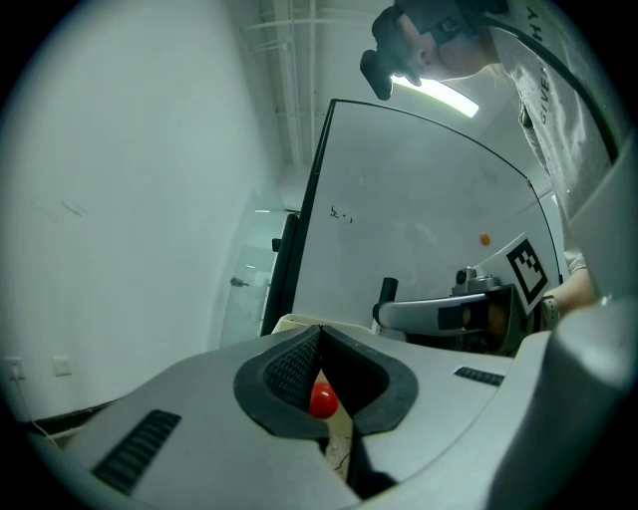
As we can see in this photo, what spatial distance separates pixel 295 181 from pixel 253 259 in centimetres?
179.3

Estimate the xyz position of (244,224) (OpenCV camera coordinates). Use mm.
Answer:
(-960, -378, 1781)

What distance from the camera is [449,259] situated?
0.801ft

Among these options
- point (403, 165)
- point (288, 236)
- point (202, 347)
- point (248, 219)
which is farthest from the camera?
point (248, 219)

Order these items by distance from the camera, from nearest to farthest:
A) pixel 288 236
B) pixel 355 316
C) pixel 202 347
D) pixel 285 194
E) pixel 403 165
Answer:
pixel 355 316
pixel 288 236
pixel 403 165
pixel 202 347
pixel 285 194

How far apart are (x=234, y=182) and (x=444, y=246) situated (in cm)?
196.6

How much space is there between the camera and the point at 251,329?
5.824ft

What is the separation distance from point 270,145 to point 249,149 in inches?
26.33

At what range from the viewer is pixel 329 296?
0.755 feet

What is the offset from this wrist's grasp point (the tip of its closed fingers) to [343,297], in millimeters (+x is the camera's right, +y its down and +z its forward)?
(29, 15, 119)

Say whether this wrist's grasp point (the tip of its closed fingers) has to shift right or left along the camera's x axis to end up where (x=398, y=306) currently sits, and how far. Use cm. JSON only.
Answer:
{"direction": "right", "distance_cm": 6.3}

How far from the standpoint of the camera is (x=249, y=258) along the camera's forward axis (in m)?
1.86

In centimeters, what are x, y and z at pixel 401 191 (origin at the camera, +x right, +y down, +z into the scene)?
(17.6, -13.6, 29.1)

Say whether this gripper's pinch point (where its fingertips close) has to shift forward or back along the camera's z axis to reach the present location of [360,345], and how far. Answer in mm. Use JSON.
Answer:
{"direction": "back", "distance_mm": 33}

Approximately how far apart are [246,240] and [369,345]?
6.593ft

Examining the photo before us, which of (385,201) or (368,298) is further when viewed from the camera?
(385,201)

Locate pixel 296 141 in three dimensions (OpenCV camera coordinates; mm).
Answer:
(-451, -2154, 2471)

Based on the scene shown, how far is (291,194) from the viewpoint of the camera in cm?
269.9

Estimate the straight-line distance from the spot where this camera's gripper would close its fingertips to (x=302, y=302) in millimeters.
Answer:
125

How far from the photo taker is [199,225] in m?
1.14

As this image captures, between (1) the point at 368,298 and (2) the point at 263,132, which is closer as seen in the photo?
(1) the point at 368,298

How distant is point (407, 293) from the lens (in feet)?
0.75

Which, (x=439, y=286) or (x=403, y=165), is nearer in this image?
(x=439, y=286)

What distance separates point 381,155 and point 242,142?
2.02m

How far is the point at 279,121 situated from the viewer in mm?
2222

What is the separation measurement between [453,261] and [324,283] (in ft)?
0.85

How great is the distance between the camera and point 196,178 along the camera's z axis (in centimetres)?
102.0
